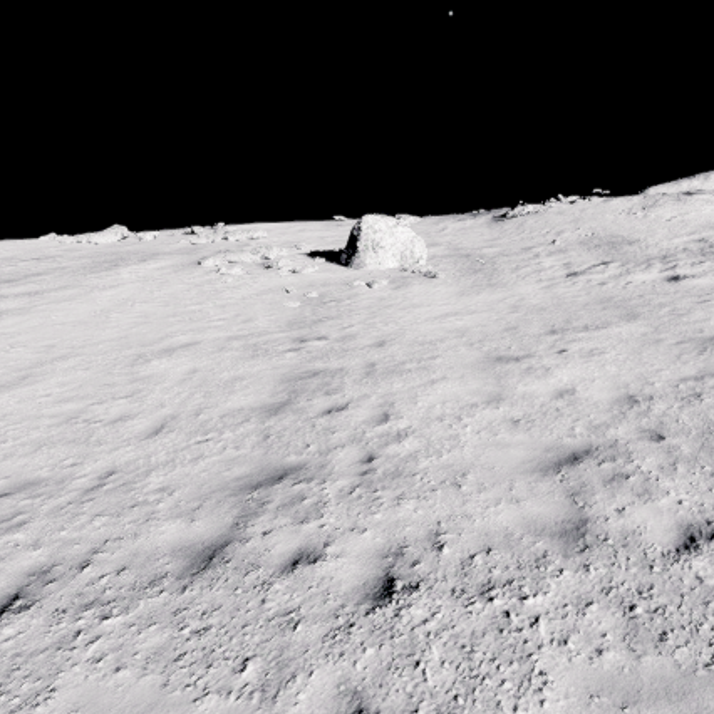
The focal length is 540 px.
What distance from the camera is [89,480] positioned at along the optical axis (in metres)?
8.40

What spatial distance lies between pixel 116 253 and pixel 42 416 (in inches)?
682

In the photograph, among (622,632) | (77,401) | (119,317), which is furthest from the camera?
(119,317)

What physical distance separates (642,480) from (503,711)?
3.79 meters

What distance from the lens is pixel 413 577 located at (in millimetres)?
5613

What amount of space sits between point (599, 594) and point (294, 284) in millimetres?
16100

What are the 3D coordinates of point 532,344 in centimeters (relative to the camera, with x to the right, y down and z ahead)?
(399, -32, 1238)

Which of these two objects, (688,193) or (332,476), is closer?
(332,476)

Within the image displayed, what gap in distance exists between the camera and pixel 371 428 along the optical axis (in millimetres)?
9156

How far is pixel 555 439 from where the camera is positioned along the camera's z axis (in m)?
8.12

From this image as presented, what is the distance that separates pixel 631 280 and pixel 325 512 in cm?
1455

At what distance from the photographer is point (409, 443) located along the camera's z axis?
8.51 metres

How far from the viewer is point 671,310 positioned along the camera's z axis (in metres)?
13.6

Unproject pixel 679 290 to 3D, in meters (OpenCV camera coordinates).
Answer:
(9.21, -1.93, 15.49)

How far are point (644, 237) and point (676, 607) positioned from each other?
24544 millimetres

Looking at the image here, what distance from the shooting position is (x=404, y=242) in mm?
21895

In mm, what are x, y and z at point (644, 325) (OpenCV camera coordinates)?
(6712, -756, 12702)

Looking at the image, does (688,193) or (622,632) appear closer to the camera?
(622,632)

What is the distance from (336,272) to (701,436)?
15442 millimetres

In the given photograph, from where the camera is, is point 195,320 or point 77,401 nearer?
point 77,401

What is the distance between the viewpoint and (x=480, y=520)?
641cm

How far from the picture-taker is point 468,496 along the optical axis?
6918mm

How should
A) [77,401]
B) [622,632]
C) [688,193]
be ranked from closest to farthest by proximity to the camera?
[622,632], [77,401], [688,193]
